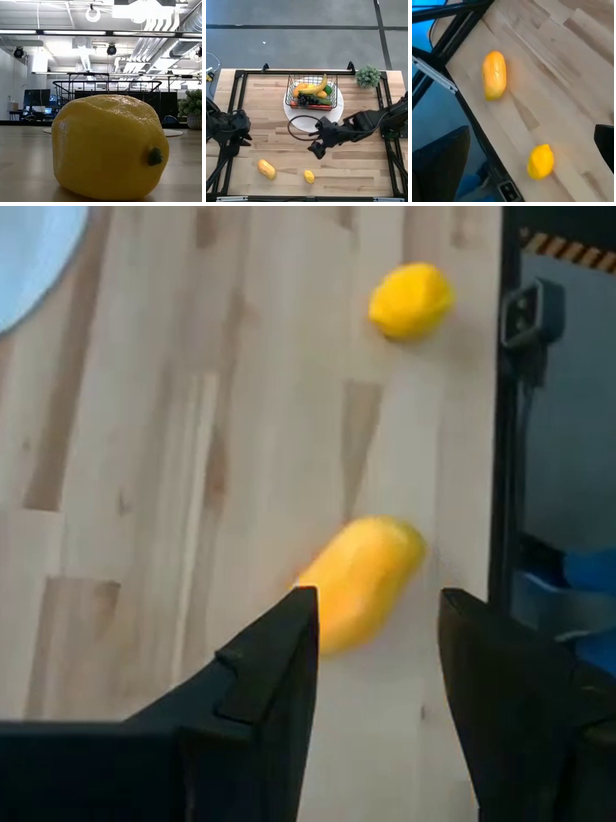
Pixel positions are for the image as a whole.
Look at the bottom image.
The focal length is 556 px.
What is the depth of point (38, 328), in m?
0.356
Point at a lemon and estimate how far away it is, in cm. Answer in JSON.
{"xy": [411, 301], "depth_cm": 40.1}
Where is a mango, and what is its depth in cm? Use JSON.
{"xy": [354, 578], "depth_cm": 34.5}
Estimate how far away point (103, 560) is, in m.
0.349
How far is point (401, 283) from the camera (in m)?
0.404
